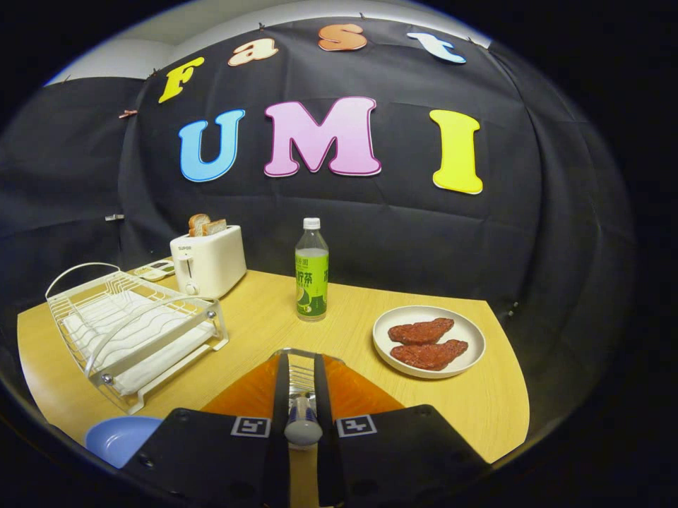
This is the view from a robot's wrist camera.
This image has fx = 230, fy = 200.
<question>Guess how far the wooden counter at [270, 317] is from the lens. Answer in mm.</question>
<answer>419</answer>
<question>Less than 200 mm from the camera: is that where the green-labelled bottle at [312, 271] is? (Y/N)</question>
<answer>N</answer>
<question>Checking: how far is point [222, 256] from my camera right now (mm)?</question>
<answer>477</answer>
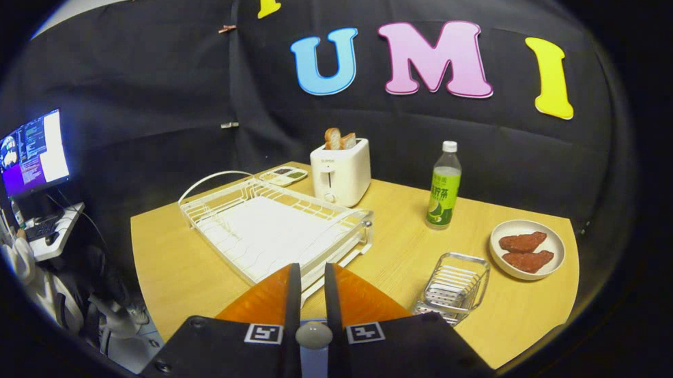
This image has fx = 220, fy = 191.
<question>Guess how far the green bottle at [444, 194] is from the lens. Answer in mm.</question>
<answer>413</answer>
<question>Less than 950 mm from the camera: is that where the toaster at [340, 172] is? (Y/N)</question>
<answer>Y</answer>
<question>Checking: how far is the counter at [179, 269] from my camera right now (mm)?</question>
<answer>348</answer>
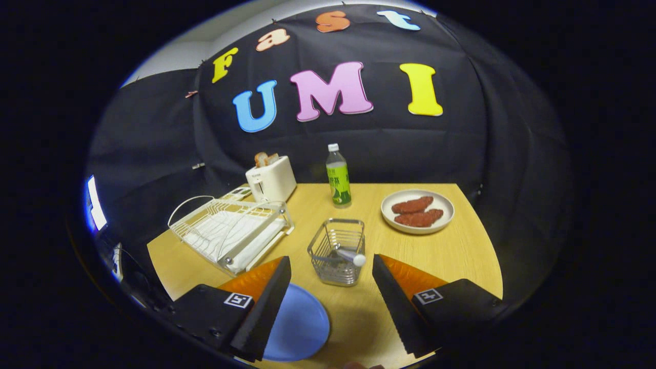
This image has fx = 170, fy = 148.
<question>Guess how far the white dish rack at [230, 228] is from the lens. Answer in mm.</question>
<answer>466</answer>
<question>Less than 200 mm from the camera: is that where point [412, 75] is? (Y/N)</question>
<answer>N</answer>
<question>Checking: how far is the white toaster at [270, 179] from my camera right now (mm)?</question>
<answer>530</answer>
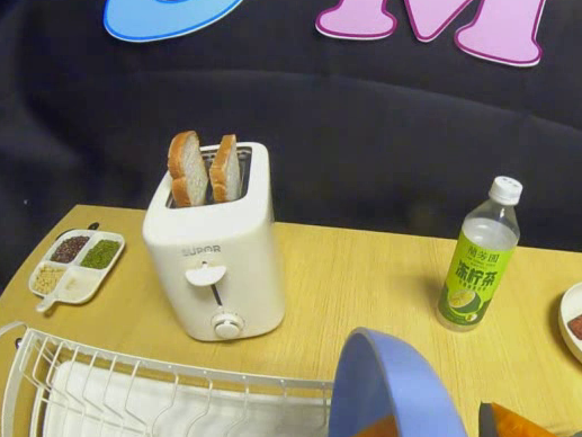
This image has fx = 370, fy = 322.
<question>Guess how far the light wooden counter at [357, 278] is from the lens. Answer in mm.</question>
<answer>479</answer>
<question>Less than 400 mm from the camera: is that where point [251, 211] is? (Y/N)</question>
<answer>Y</answer>
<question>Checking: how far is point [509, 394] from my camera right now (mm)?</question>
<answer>290</answer>
